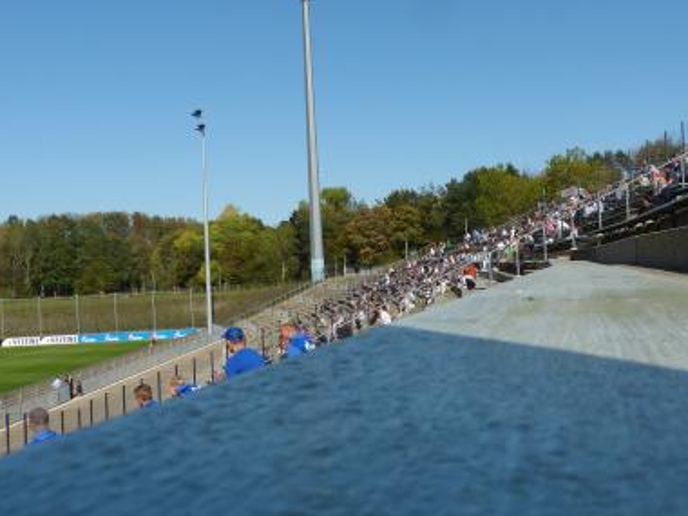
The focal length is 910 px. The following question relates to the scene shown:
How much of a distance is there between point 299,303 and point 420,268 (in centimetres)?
1475

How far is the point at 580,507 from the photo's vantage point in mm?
1179

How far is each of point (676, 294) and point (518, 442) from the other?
6.65 meters

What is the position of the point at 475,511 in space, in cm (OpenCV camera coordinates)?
(17, 32, 116)

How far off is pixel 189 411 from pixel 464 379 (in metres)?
0.90

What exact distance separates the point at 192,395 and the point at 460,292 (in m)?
22.5

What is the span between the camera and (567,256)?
1368 inches

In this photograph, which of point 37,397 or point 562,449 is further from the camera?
point 37,397

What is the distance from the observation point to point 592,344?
3.63 meters

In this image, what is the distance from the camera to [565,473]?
139cm

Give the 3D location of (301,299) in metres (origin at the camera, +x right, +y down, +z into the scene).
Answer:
(-2.65, 2.62, 57.87)

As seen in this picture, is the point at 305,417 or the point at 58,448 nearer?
the point at 58,448

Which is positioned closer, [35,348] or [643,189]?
[643,189]

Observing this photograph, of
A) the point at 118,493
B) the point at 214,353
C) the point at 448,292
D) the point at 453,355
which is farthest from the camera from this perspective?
the point at 214,353

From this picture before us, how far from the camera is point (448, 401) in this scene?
2181mm

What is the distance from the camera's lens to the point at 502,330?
435 centimetres

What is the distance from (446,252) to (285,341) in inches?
1463

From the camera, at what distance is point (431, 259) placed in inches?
1881

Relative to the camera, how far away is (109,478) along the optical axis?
1395 millimetres

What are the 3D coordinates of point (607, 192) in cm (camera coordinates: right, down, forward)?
(1134, -279, 3820)

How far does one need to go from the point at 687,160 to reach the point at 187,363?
2491 centimetres

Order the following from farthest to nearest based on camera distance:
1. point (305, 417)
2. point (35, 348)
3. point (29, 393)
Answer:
point (35, 348)
point (29, 393)
point (305, 417)

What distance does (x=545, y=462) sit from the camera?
4.80 feet
